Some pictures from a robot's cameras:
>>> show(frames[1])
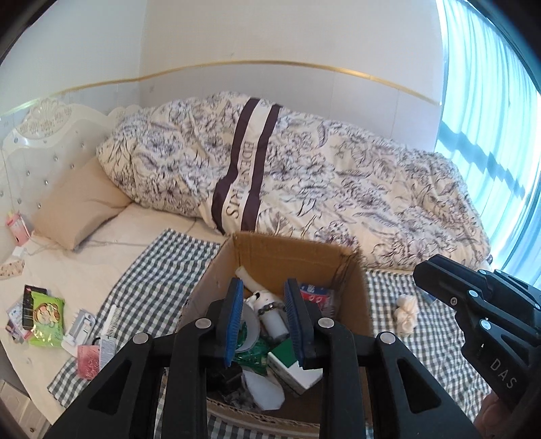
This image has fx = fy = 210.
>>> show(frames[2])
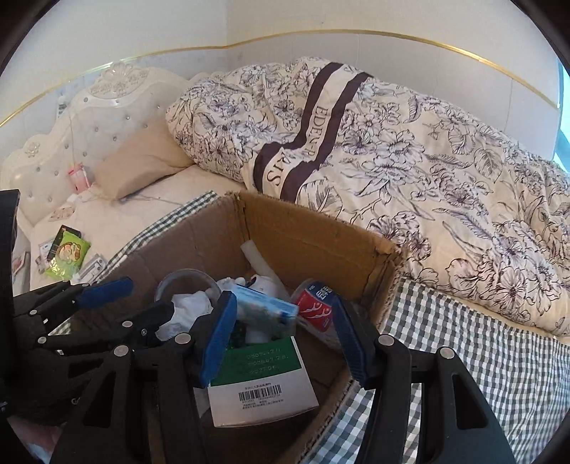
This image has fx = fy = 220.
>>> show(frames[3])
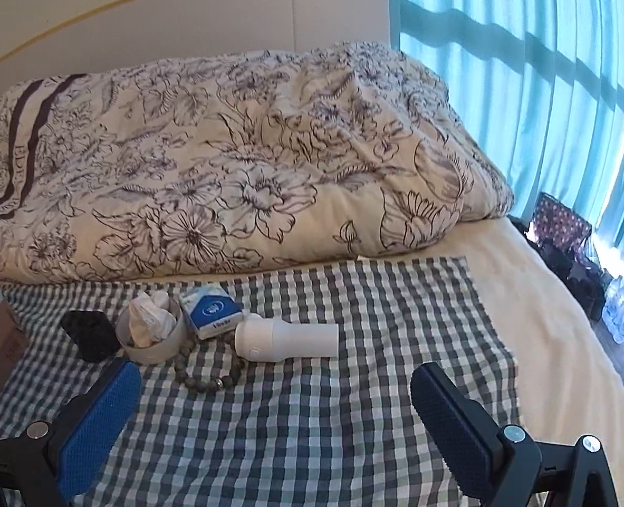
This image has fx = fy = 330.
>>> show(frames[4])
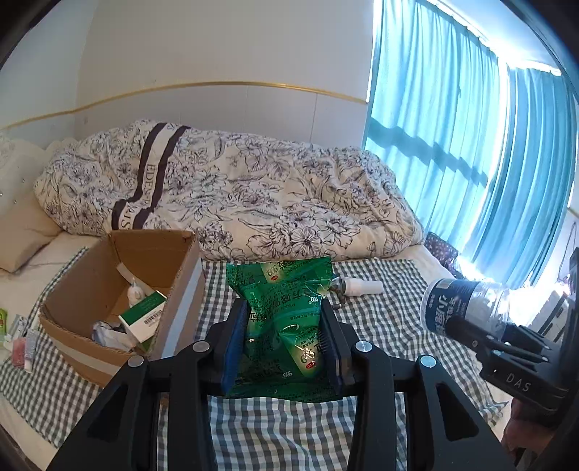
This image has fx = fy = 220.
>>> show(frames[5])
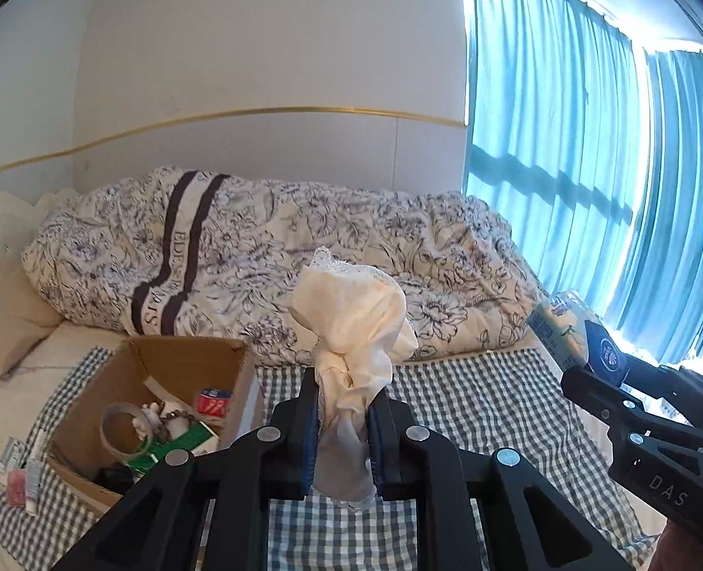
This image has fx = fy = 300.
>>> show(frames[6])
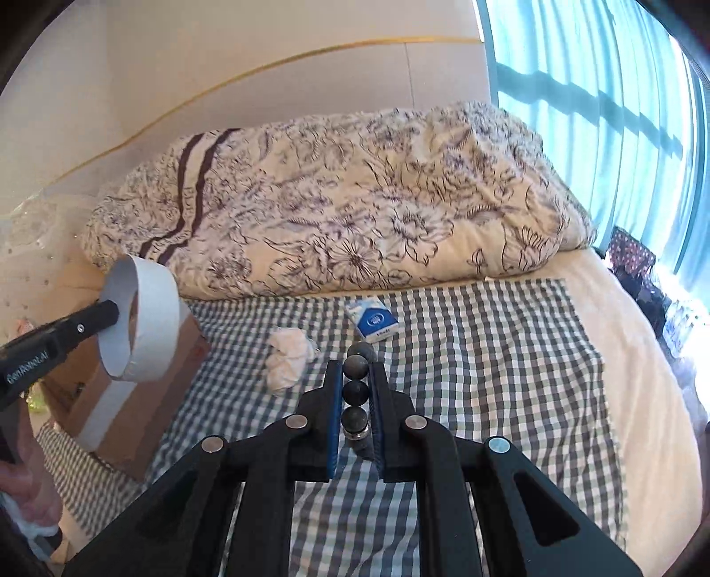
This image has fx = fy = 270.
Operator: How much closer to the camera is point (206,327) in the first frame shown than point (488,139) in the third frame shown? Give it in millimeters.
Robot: 1143
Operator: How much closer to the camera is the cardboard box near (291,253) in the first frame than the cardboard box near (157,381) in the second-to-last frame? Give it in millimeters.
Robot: 70
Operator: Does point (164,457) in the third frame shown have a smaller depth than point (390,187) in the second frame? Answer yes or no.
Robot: yes
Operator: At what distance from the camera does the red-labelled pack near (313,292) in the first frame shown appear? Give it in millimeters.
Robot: 349
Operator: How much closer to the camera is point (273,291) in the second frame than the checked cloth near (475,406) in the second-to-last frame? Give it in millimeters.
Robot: 187
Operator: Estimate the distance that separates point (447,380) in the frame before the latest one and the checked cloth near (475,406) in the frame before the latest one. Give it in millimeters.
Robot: 80
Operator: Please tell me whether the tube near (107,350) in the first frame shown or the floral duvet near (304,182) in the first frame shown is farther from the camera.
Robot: floral duvet
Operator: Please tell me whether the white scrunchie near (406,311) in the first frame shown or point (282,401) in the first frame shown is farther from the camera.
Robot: white scrunchie near (406,311) in the first frame shown
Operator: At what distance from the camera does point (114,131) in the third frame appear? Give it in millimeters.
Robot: 588
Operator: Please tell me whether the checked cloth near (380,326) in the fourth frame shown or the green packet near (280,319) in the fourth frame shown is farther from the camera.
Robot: checked cloth
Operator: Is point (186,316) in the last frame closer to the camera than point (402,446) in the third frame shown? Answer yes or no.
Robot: no
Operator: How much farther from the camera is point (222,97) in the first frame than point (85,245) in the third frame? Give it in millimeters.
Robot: 311
